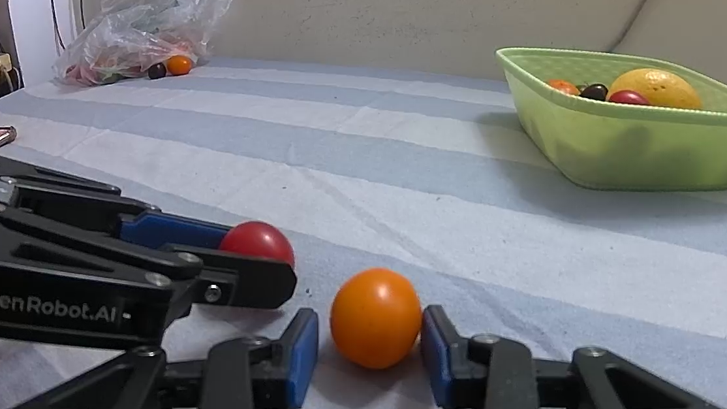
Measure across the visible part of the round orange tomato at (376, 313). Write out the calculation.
Physical size ≈ 2.9 cm
Opposite edges: (359, 367), (391, 270)
Apparent size = √((391 - 359)² + (367 - 270)²) = 102 px
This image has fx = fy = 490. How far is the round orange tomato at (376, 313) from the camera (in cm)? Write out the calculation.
Depth = focal length × physical size / apparent size = 490 × 2.9 / 102 = 13.9 cm
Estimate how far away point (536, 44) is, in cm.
47.9
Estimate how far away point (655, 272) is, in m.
0.180
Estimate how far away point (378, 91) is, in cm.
45.0
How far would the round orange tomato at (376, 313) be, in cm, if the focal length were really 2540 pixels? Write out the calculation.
Depth = focal length × physical size / apparent size = 2540 × 2.9 / 102 = 72.2 cm
